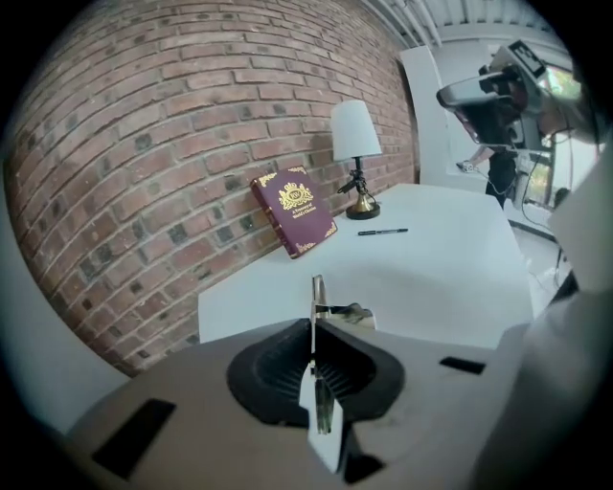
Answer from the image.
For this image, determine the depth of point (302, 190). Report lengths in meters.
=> Roughly 0.374 metres.
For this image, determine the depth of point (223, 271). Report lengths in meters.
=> Roughly 0.364 metres.
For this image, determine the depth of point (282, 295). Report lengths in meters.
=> Roughly 0.274 metres.
